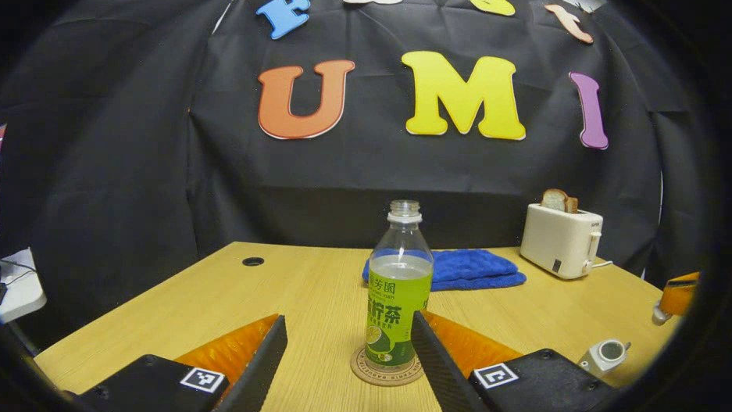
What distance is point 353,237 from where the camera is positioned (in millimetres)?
658

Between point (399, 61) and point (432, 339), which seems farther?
point (399, 61)

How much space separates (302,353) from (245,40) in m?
1.03

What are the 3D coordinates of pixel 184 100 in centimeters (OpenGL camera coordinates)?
(-60.7, 42.4, -61.5)

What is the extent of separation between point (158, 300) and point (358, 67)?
78.1cm

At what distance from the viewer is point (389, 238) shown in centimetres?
20.5

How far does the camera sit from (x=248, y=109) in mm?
645

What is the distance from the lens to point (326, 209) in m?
0.65

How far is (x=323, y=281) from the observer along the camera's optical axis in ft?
1.45

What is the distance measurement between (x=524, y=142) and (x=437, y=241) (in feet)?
1.34

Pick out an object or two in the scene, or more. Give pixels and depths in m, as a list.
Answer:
- coaster (386,372): 0.204 m

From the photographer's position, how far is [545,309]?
0.972 ft

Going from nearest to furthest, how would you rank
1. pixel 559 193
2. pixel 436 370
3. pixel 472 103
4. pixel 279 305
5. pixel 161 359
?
1. pixel 161 359
2. pixel 436 370
3. pixel 279 305
4. pixel 559 193
5. pixel 472 103

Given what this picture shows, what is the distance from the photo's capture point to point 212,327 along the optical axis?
0.25m

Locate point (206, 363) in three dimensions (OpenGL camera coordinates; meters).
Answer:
(-0.066, -0.075, -0.068)

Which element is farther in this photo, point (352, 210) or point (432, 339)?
point (352, 210)

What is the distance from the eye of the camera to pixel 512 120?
1.900 ft

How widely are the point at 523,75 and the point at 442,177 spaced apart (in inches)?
19.13
